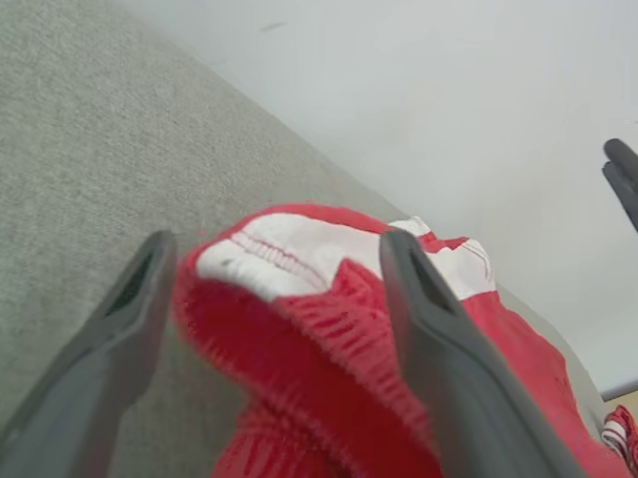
Input: Along the viewing direction, how far away is the surface at x=489, y=165?
Output: Roughly 57.0 centimetres
Input: Camera-to-surface at x=63, y=181 range?
Output: Roughly 12.4 centimetres
Input: How far is the surface at x=197, y=455 from where the picture was taken?
Output: Roughly 12.0 centimetres
Input: Say the depth of the surface at x=138, y=201.
Output: Roughly 14.2 centimetres
